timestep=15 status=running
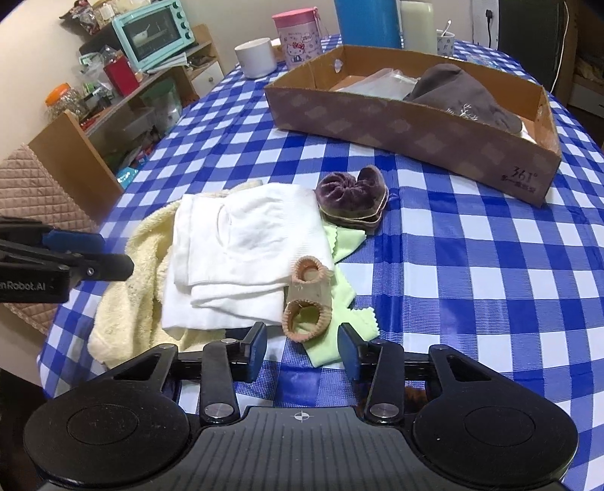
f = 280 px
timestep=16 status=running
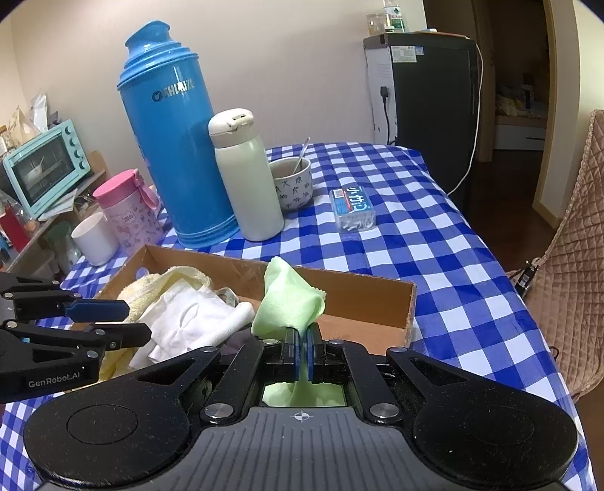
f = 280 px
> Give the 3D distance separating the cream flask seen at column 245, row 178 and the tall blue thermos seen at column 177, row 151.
4.2 in
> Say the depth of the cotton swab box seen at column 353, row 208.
Roughly 14.9 in from the viewpoint.
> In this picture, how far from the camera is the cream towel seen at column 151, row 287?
It's 9.5 in away.
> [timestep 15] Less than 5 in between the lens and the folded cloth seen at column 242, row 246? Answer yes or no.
No
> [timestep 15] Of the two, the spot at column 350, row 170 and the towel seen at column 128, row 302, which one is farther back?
The spot at column 350, row 170 is further away.
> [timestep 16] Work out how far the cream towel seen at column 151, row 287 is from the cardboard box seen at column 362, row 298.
Approximately 7.7 in.
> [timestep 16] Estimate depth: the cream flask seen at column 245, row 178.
That's 13.6 in.
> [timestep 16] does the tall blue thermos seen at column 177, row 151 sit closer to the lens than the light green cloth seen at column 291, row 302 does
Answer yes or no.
No
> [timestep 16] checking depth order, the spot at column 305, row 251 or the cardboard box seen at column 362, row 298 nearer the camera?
The cardboard box seen at column 362, row 298 is nearer.
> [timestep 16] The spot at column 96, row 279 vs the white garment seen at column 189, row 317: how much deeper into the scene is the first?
About 6.6 in.
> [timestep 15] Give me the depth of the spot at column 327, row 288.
I'd estimate 6.0 in.
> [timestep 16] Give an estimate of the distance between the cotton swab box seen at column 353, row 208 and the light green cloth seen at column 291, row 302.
10.6 in or so.
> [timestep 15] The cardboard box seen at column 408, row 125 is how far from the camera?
Around 9.3 in.
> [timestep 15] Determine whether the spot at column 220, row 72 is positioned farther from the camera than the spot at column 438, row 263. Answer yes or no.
Yes
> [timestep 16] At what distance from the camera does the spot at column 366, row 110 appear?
Maybe 37.9 in.
